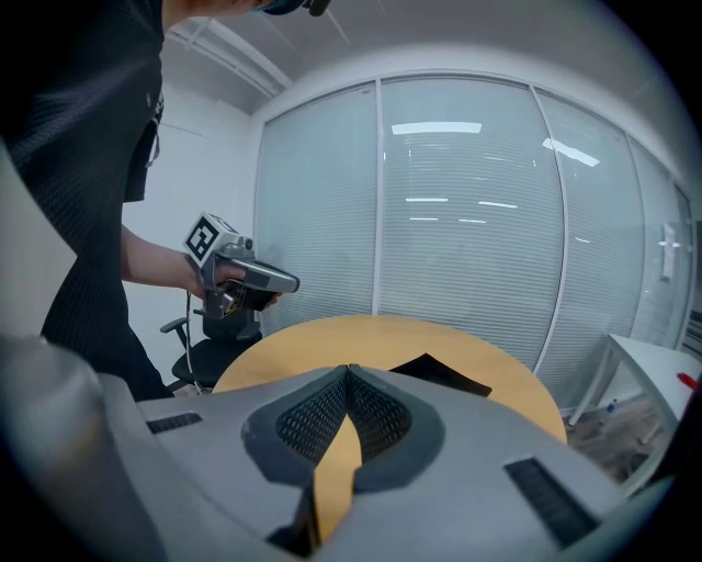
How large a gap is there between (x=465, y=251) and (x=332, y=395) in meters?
0.932

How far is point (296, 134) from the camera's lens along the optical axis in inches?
39.21

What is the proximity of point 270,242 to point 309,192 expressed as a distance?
509 millimetres

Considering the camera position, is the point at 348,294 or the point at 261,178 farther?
the point at 261,178

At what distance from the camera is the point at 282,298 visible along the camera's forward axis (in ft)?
4.184

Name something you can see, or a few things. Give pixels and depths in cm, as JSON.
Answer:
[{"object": "black wedge", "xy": [439, 374], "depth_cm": 41.3}]

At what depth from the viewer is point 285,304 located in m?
1.274

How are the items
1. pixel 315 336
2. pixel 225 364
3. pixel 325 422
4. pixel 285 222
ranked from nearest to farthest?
pixel 325 422 → pixel 315 336 → pixel 225 364 → pixel 285 222

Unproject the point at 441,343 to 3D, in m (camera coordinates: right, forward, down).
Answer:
(0.373, 0.614, 0.240)

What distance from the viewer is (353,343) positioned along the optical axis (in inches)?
24.41

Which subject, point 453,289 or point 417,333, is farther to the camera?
point 453,289

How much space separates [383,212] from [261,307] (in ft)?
2.723

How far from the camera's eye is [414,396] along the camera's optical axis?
0.062 metres

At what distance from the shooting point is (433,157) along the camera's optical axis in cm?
71.9

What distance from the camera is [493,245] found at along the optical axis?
2.263 ft

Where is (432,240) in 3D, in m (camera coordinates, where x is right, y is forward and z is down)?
(0.432, 0.809, -0.232)

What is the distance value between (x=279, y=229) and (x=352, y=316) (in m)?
0.866

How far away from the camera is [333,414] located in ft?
0.276
